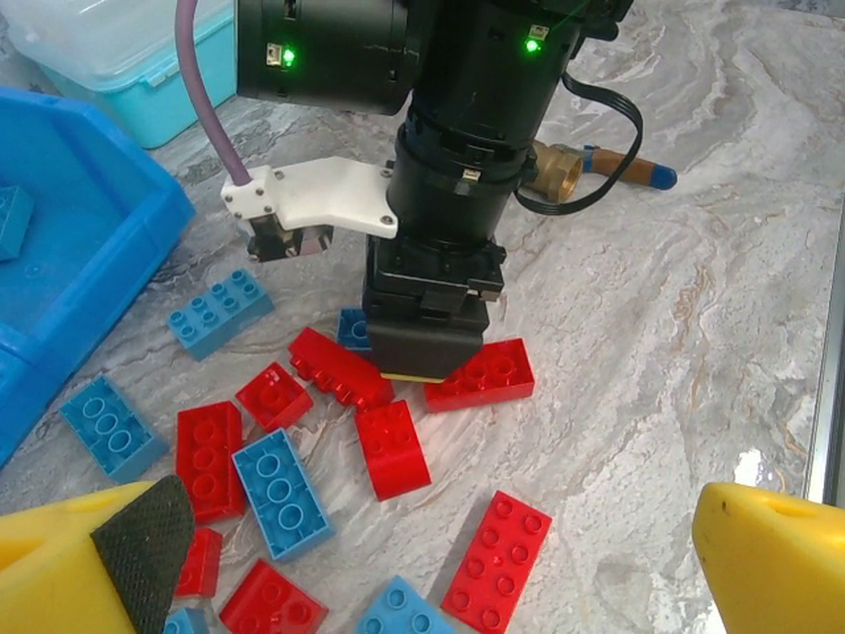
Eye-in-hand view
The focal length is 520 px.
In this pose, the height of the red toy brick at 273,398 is 2.2 cm.
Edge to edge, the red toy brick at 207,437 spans 3.0 cm.
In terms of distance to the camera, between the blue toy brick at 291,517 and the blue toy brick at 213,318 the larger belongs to the blue toy brick at 213,318.
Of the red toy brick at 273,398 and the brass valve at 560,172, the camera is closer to the red toy brick.
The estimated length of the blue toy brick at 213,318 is 6.2 cm.
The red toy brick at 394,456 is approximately 3.1 cm in width.
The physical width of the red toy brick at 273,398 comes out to 3.2 cm.
